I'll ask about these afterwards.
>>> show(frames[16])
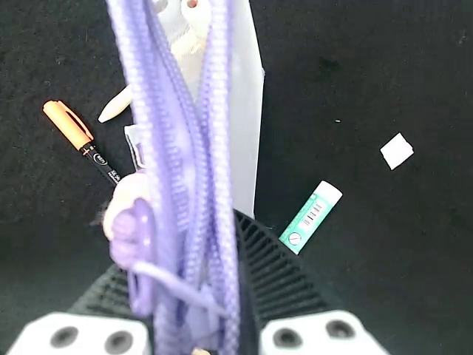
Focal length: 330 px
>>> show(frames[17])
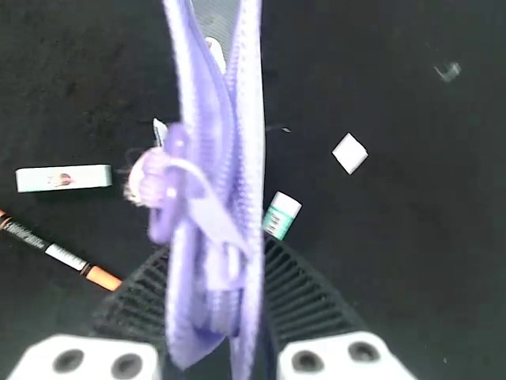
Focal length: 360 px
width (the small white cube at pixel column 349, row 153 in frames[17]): 2.7 centimeters.
